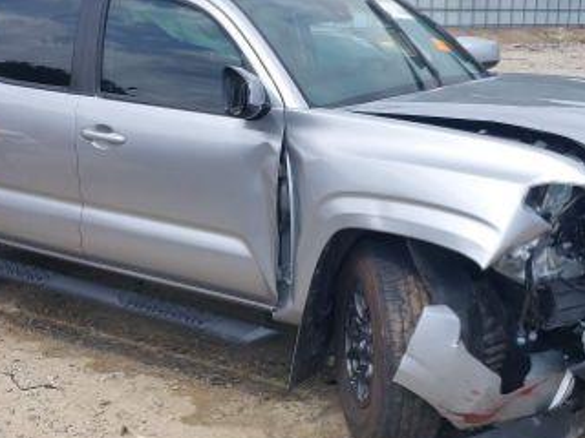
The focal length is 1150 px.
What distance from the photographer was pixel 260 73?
480cm

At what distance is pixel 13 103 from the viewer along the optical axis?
18.6 feet

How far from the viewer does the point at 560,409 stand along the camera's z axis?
14.4 ft

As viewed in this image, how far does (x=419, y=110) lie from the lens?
454cm

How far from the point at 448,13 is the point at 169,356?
4959cm

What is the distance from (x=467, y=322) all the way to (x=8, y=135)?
8.70 ft

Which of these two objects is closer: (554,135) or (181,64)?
(554,135)

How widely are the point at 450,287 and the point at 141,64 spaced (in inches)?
75.1

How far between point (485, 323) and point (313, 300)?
749mm

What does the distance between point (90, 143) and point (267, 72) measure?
1011mm

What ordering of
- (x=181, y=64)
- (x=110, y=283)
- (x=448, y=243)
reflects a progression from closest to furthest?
(x=448, y=243), (x=181, y=64), (x=110, y=283)

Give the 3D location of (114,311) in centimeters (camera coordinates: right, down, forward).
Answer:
(-102, 53, 656)

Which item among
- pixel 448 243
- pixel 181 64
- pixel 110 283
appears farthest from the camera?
pixel 110 283

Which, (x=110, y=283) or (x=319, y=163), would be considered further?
(x=110, y=283)

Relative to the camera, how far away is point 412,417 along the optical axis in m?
4.35

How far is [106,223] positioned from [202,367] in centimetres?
89

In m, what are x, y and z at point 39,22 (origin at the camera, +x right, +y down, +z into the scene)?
(-1.27, -0.98, 5.75)

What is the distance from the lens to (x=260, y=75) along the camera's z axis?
4793 mm

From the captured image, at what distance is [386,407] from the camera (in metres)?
4.35

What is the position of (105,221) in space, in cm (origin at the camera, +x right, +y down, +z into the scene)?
(-87, 1, 534)

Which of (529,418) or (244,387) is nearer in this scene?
(529,418)

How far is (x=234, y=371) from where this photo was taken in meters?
5.58

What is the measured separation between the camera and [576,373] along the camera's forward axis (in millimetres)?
4173
